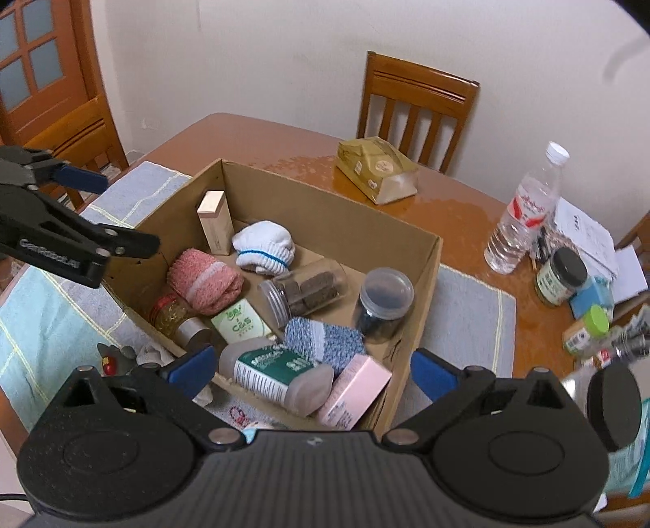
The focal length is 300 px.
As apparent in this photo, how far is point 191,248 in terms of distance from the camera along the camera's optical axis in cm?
36.0

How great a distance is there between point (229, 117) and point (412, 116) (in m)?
0.636

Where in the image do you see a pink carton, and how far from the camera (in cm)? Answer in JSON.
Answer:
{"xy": [353, 390], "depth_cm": 25.2}

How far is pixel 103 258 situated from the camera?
0.402 feet

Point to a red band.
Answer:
(162, 304)

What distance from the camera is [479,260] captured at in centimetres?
43.3

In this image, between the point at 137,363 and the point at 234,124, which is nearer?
the point at 137,363

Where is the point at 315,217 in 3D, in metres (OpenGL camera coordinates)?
(0.000, 0.073, -0.359)

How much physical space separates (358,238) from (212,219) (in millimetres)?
175

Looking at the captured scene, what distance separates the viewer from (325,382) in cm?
24.5

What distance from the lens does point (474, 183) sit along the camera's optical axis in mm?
1021

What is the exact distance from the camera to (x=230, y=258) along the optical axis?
1.291ft

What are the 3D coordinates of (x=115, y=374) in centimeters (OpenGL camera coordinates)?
(-18.5, -8.9, -22.5)

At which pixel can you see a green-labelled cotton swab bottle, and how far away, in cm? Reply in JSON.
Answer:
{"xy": [276, 365], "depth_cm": 24.0}

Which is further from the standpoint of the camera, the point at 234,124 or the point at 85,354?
the point at 234,124

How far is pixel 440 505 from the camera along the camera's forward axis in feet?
0.117

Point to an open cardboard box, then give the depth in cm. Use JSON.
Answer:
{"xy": [325, 203], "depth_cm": 33.5}

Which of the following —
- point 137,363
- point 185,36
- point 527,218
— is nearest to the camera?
point 137,363

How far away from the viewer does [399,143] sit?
3.341 feet

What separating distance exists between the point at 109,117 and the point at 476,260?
2.948ft

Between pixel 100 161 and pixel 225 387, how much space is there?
232.2 cm
